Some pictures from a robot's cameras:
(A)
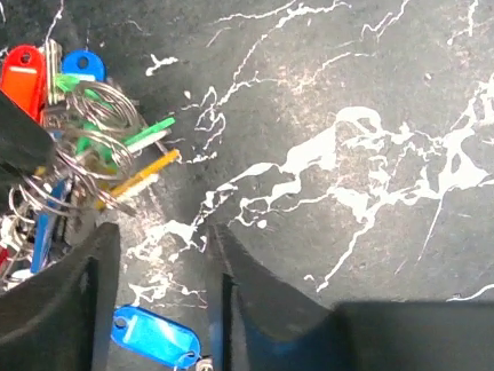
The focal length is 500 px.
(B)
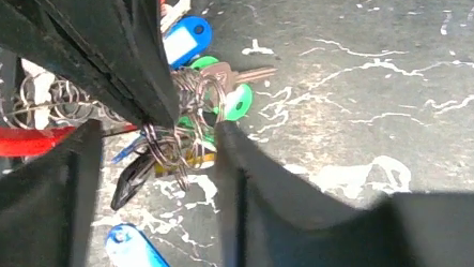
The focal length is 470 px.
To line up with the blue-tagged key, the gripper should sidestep left.
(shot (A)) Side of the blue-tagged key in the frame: left.
